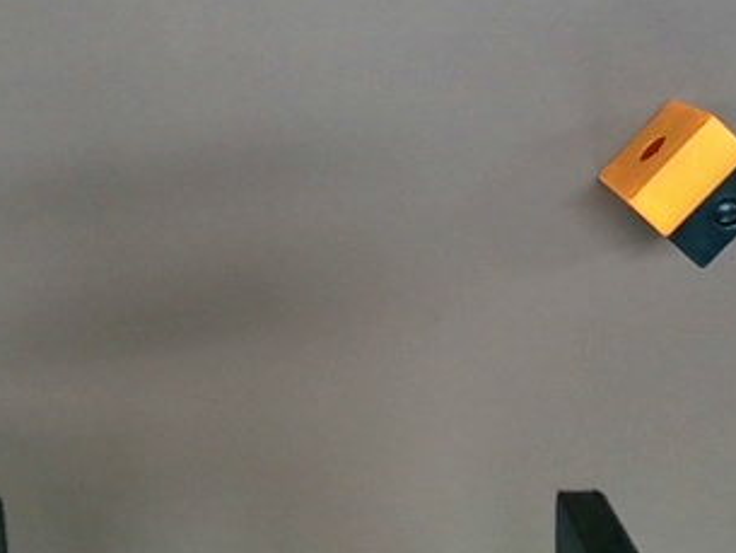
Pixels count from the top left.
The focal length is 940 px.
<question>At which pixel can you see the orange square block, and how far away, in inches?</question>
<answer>(686, 179), 21.8 inches</answer>
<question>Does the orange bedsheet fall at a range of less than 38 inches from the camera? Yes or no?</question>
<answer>Not in this picture</answer>
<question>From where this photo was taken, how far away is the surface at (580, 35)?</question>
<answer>Roughly 23.5 inches</answer>
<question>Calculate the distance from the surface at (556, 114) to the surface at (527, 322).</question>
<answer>Roughly 5.8 inches</answer>
